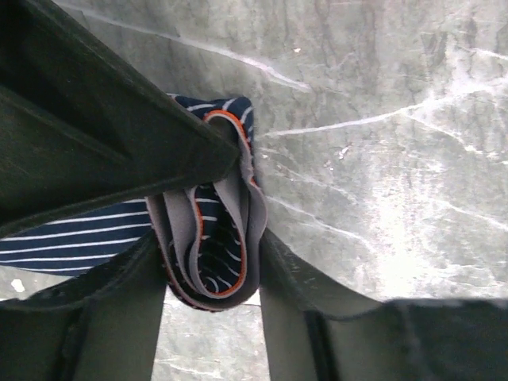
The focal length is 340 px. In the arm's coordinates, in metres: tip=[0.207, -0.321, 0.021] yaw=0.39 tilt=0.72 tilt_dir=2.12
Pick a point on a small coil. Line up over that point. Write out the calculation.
Small coil: at (213, 239)
Going straight down, the gripper lands at: (213, 232)
Gap right in the image ~ 0.001 m
Gap up in the image ~ -0.001 m
Image right, in the arm's axes = (cos(yaw), sin(yaw)) = (cos(0.39), sin(0.39)) = (0.925, 0.380)
Image up, in the arm's axes = (-sin(yaw), cos(yaw)) = (-0.380, 0.925)
Move = gap right * image right + gap up * image up = 0.001 * (0.925, 0.380) + (-0.001) * (-0.380, 0.925) = (0.001, -0.001) m
Goal = tip + move = (0.207, -0.321) + (0.001, -0.001) = (0.208, -0.322) m
Length of the move = sqrt(0.001**2 + (-0.001)**2) = 0.001 m
Lined up before moving (within 0.02 m)? 0.001 < 0.02, so yes
